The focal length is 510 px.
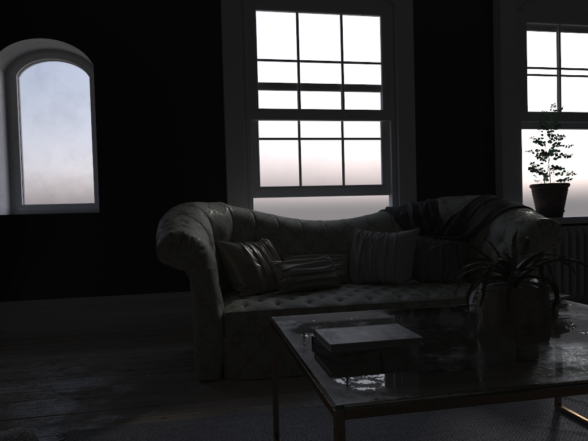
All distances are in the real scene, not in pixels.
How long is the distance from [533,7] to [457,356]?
16.1ft

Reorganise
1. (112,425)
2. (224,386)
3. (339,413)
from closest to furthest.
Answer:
(339,413), (112,425), (224,386)

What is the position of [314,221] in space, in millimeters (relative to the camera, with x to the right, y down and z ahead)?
(181, -81, 4398)

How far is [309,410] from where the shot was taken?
2621 mm

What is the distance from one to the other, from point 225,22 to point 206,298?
273cm

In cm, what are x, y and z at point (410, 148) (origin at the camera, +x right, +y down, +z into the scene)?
(113, -80, 495)

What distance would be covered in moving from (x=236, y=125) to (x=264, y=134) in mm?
294

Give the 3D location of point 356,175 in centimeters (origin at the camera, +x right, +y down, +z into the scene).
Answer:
(61, -54, 497)

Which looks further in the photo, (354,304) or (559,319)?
(354,304)

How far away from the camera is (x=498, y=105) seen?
17.0 feet

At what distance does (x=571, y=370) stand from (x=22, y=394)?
291cm

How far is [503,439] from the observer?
88.0 inches

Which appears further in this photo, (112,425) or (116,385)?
(116,385)

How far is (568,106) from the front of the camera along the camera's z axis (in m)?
5.33

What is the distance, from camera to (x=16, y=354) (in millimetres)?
3937

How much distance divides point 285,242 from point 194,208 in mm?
841

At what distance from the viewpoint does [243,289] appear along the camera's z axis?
11.9 feet

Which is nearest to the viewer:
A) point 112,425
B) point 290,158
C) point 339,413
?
point 339,413

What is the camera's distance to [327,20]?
4819mm

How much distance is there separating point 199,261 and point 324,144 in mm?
2246

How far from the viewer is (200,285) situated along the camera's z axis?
311 cm

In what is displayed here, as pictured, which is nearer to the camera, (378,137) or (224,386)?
(224,386)

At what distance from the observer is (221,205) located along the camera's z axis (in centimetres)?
404
